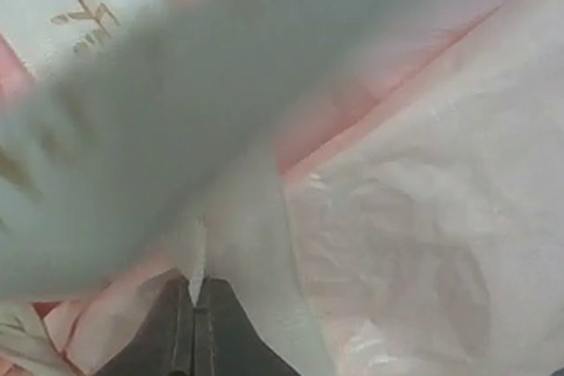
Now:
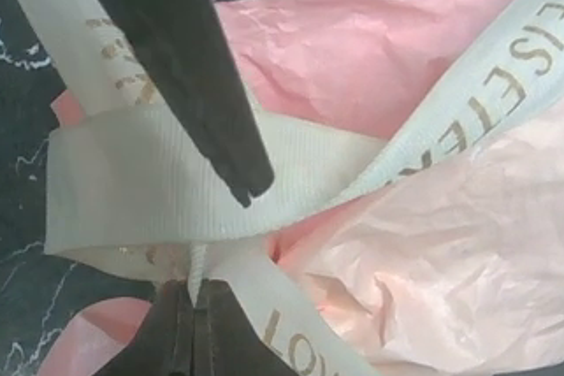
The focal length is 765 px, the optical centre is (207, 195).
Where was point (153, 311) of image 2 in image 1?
on the gripper
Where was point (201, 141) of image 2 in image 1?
moved
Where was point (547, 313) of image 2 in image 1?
out of view
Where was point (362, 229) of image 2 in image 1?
out of view
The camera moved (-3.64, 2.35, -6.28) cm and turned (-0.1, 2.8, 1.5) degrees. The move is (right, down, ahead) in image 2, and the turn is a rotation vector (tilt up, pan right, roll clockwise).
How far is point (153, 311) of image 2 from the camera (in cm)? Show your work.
Same point in image 1: it moves with the camera, so can't triangulate
Depth ≈ 12.0 cm
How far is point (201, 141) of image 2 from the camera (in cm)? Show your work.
Same point in image 1: it moved, so can't triangulate
Depth ≈ 9.2 cm
